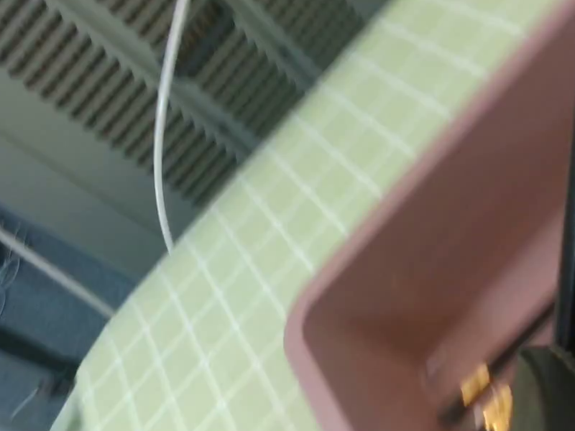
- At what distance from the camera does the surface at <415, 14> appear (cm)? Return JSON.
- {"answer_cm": 52.0}
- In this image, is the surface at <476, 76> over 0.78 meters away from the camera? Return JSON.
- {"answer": false}
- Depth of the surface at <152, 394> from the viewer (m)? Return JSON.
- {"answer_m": 0.516}
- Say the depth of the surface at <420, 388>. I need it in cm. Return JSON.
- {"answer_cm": 34.7}
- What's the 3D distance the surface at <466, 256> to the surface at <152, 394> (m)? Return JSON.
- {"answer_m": 0.294}
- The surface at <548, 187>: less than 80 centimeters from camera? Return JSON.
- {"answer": true}
